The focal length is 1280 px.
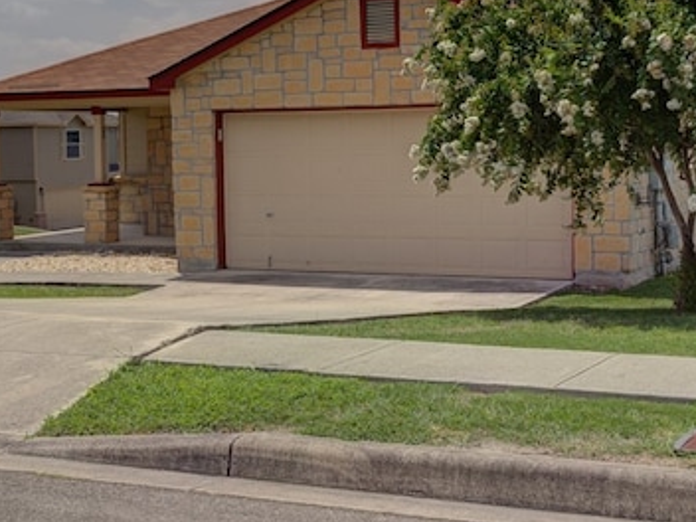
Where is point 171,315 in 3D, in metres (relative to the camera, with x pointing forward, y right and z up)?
(13.12, -1.82, -0.56)

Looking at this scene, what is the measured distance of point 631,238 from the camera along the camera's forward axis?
1660 centimetres

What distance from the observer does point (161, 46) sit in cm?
2415

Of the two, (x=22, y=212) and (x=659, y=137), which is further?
(x=22, y=212)

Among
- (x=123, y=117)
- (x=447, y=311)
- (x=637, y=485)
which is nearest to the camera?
(x=637, y=485)

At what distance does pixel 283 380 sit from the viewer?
916cm

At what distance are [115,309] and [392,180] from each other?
5504 mm

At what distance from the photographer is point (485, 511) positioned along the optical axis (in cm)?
678

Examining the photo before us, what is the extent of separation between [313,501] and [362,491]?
1.15 ft

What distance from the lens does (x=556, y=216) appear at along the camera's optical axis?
17193 mm

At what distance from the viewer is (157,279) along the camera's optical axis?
1856 cm

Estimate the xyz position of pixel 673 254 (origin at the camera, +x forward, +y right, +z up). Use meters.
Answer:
(18.67, 4.66, 0.11)

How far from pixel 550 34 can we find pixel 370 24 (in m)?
5.73

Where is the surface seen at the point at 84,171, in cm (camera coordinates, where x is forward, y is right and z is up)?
(5772, -1205, 410)

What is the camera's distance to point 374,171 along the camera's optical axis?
710 inches

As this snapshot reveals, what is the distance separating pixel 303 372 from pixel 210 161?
9763 mm

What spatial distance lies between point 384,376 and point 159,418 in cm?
174

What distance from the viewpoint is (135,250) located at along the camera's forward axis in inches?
918

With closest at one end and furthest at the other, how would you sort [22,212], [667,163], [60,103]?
1. [667,163]
2. [60,103]
3. [22,212]

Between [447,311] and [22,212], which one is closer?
[447,311]

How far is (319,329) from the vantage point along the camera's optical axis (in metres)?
11.9

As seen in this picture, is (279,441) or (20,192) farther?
(20,192)

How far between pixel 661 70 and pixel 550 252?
255 inches
